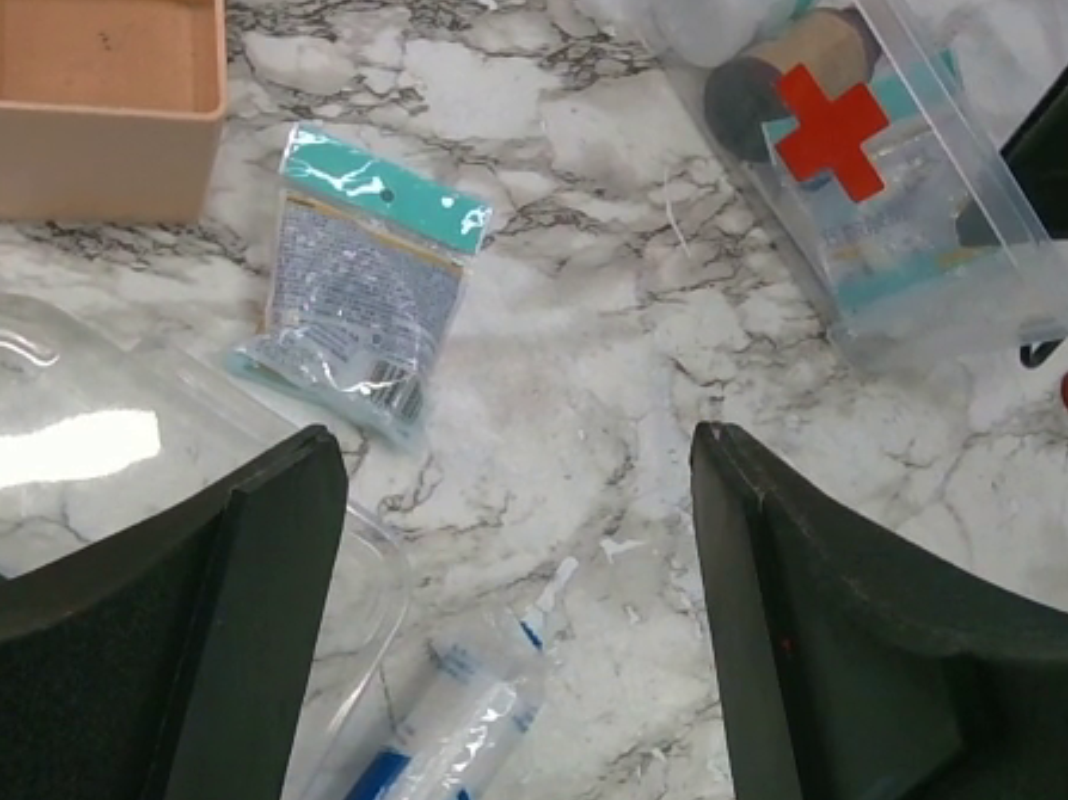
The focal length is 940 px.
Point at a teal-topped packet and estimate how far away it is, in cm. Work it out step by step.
Location: (378, 242)
Edge pixels: (316, 400), (393, 166)
Apparent size = sqrt((393 - 316)^2 + (400 - 166)^2) = 246 px
Real size ≈ 8.9 cm
Depth = focal length * real size / apparent size = 940 * 8.9 / 246 = 34.0 cm
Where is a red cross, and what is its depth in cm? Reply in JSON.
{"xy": [830, 134], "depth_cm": 35.4}
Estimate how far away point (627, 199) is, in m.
0.39
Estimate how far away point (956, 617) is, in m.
0.07
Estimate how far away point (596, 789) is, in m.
0.33
